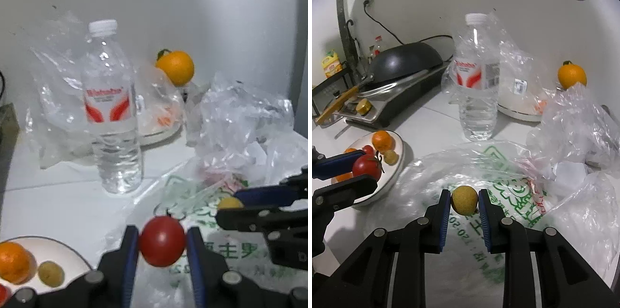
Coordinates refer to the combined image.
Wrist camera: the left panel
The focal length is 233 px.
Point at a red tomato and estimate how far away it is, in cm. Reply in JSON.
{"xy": [163, 242], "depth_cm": 11.1}
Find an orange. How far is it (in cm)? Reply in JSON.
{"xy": [175, 66], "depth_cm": 50.6}
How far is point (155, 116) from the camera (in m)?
0.396
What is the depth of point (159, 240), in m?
0.112
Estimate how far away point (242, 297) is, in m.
0.064
